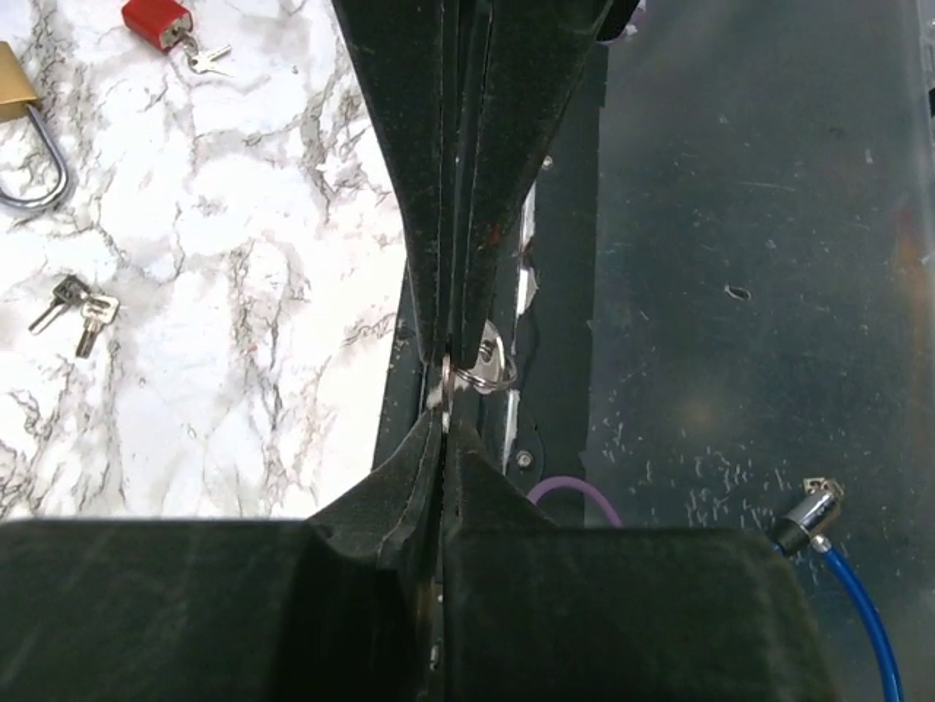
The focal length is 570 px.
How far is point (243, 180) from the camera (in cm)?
40.1
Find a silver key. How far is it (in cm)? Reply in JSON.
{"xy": [98, 310], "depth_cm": 35.6}
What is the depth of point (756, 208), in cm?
51.6
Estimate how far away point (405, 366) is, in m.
0.402
